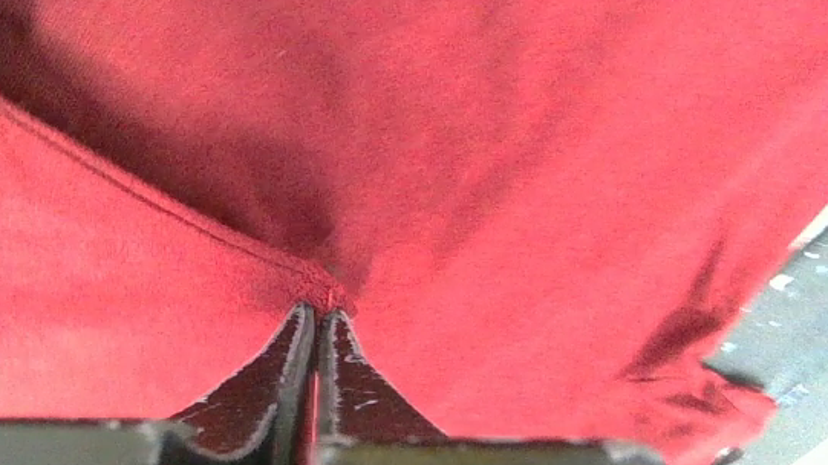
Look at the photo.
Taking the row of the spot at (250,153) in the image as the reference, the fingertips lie below it.
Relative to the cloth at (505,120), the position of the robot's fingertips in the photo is lower.
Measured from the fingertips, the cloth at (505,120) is 8 cm away.
